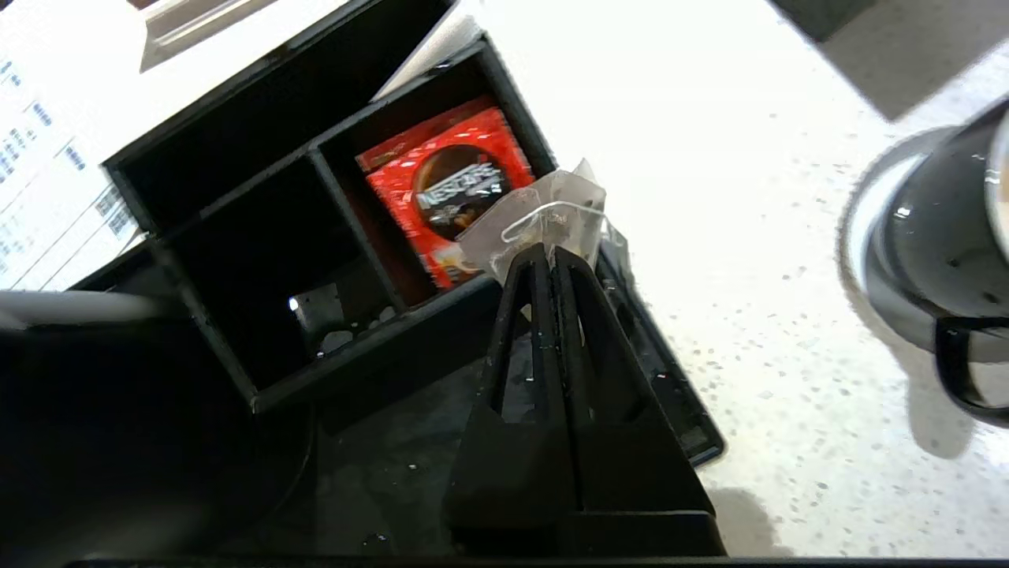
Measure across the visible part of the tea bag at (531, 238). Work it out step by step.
Real size ≈ 4.3 cm
Edge pixels: (474, 267), (604, 203)
Size in pixels = √((604 − 474)² + (267 − 203)²) = 145 px
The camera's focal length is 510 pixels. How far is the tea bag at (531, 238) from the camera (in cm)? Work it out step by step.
Distance from the camera = focal length × real size ÷ size in pixels = 510 × 4.3 ÷ 145 = 15.1 cm
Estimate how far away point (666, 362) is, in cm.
24.6
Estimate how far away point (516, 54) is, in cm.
28.1
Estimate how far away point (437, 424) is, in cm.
26.7
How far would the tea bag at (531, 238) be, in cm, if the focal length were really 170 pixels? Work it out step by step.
Distance from the camera = focal length × real size ÷ size in pixels = 170 × 4.3 ÷ 145 = 5.0 cm
